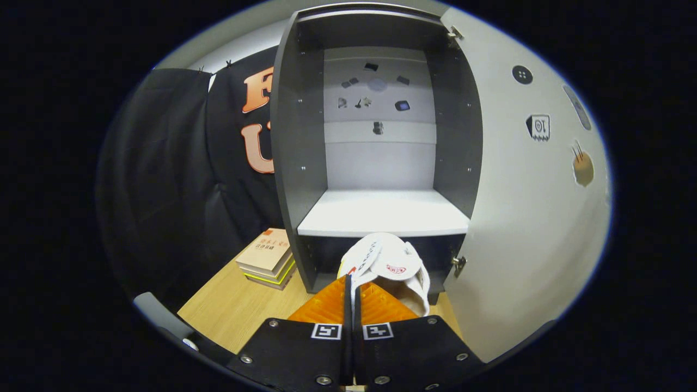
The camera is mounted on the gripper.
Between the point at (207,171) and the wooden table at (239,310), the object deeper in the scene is the point at (207,171).
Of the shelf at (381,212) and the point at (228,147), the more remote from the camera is the point at (228,147).
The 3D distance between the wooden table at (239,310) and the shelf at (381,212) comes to 21 inches.
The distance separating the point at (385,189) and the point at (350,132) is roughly 9 inches.
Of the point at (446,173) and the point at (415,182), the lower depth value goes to the point at (446,173).
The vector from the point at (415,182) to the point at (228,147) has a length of 36 inches.
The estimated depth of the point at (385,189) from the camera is 21 inches.
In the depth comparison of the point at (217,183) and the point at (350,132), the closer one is the point at (350,132).
